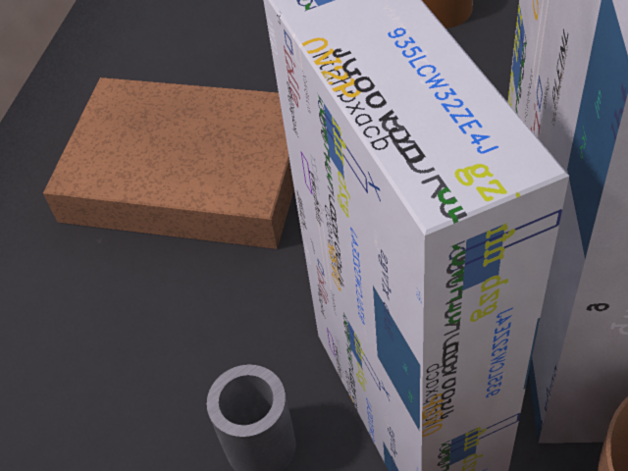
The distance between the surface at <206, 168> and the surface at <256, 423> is 15.4 cm.
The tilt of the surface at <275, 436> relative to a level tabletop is 90 deg.
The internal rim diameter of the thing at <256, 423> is 2.2 cm.
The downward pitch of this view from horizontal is 53 deg.
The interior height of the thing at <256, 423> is 4.0 cm.
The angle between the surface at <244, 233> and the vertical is 0 deg.
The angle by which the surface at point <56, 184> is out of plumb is 90 deg.
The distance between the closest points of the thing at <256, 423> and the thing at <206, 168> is 8.9 cm.
